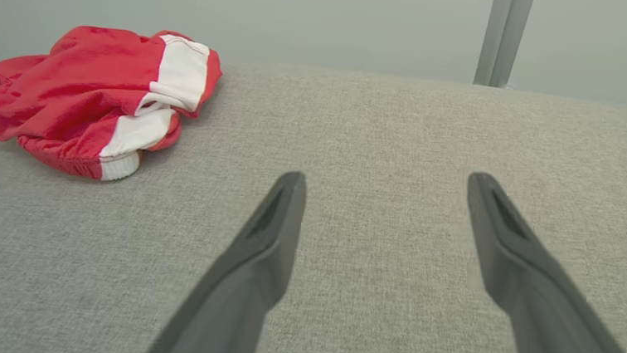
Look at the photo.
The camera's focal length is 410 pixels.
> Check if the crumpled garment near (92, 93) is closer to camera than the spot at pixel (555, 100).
Yes
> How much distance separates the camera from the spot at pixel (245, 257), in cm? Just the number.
7.9
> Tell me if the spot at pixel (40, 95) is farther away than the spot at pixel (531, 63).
No
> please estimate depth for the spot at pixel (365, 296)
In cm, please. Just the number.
20.9
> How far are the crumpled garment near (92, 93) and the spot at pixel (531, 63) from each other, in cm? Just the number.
72.2
